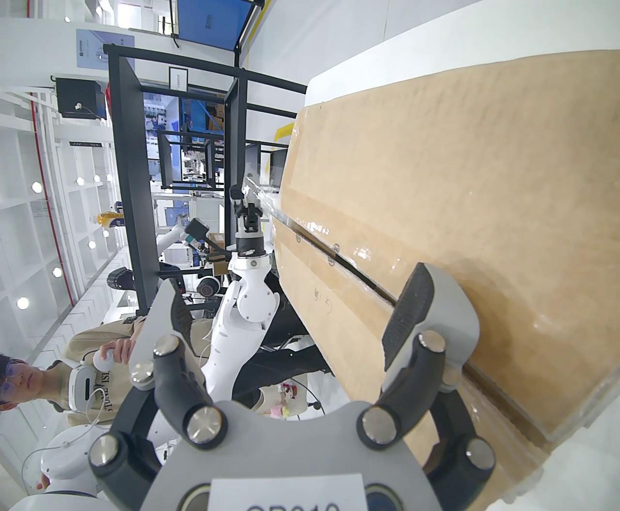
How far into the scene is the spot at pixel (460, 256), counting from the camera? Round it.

4 inches.

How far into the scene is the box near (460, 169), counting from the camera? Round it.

4 inches.

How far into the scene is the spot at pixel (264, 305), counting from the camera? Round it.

18 inches.

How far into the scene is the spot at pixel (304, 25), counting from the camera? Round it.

70 inches.

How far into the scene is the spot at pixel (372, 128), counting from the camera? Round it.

6 inches.

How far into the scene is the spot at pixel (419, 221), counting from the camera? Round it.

5 inches.

